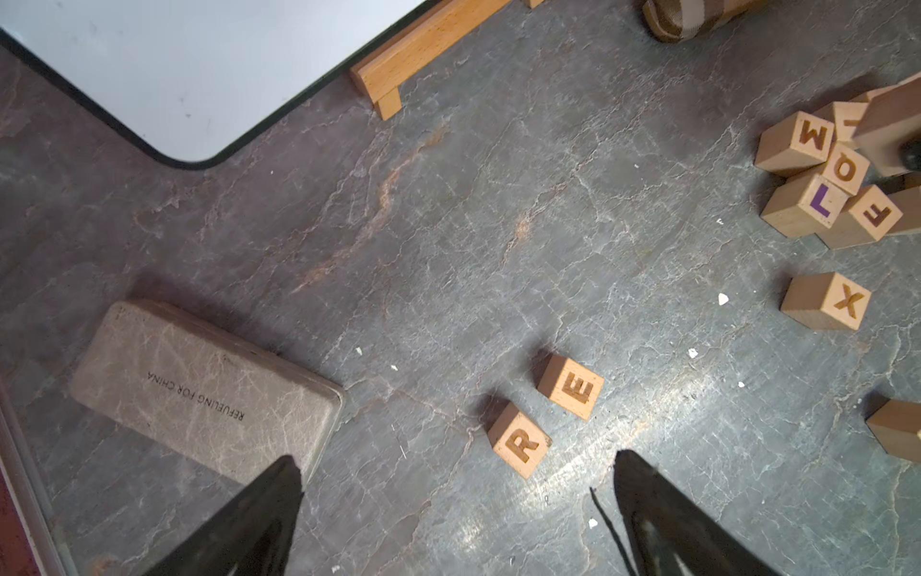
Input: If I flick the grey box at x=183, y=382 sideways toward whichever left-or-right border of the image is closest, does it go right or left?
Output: left
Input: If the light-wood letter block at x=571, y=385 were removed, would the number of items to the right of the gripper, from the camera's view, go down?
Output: yes
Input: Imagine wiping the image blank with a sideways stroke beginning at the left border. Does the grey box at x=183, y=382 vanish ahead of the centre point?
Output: yes
